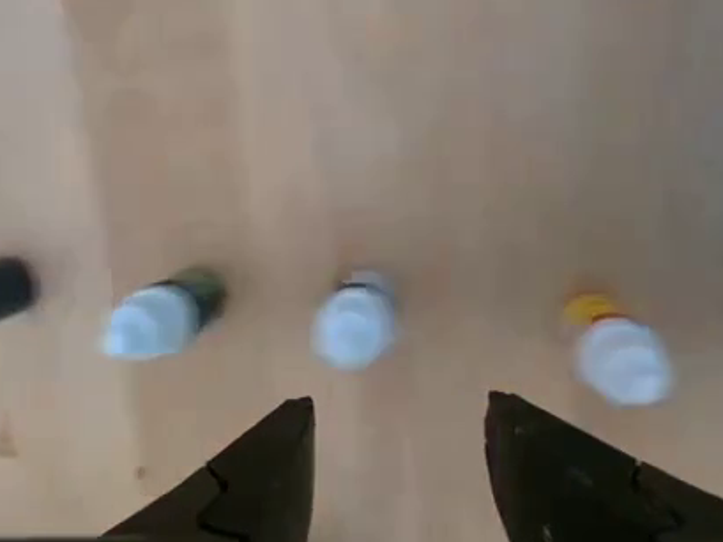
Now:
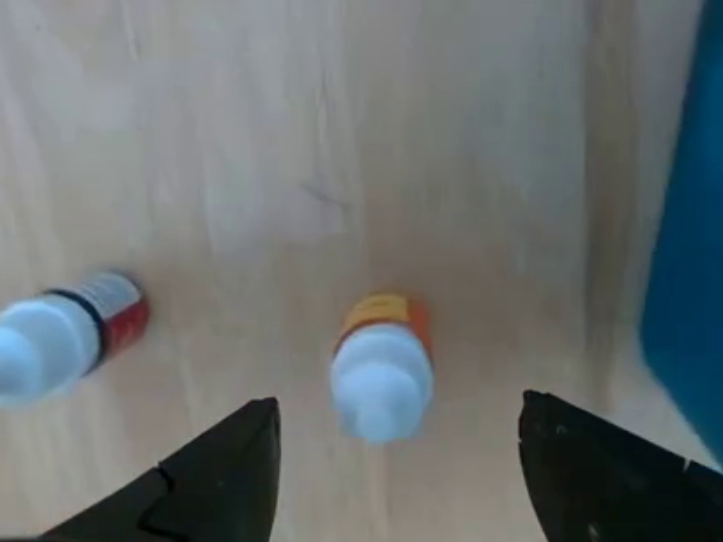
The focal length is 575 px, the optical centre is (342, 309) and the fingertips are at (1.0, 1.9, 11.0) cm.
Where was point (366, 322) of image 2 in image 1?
[599, 316]
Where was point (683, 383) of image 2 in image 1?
out of view
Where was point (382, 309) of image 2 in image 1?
[604, 307]
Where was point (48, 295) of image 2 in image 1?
[353, 284]
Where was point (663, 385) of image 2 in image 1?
out of view
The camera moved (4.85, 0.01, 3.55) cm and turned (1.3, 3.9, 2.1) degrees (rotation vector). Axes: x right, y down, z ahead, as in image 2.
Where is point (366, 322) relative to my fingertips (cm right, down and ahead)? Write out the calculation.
Match in image 1: (599, 316)
Lens distortion: small
Without the rotation = (599, 316) rotated by (-1.3, -3.9, -2.1) degrees = (554, 320)
Shift in x = 554 − 366 = 188 px
Pixels from centre = 554 − 342 = 212 px
Depth = (focal length × move right − pixels from centre × move ahead) ÷ shift = (575 × 4.85 − 212 × 3.55) ÷ 188 = (2788.75 − 752.6) ÷ 188 = 2036.15 ÷ 188 = 10.8 cm
Right of the camera = (x − centre x) × depth ÷ focal length = (366 − 342) × 10.8 ÷ 575 = 0.5 cm
Down from the camera = (y − centre y) × depth ÷ focal length = (322 − 309) × 10.8 ÷ 575 = 0.2 cm
Offset = (right, down, depth) − fingertips = (0.5, 0.2, 10.8) − (1.0, 1.9, 11.0) = (-0.5, -1.7, -0.2) cm
Between the fingers? maybe
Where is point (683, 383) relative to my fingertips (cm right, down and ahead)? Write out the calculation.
Match in image 1: out of view, so can't triangulate
Estimated depth ≈ 10.9 cm
Right of the camera = (x − centre x) × depth ÷ focal length = (683 − 342) × 10.9 ÷ 575 = 6.5 cm
Down from the camera = (y − centre y) × depth ÷ focal length = (383 − 309) × 10.9 ÷ 575 = 1.4 cm
Offset = (right, down, depth) − fingertips = (6.5, 1.4, 10.9) − (1.0, 1.9, 11.0) = (5.5, -0.5, -0.1) cm
Between the fingers? no
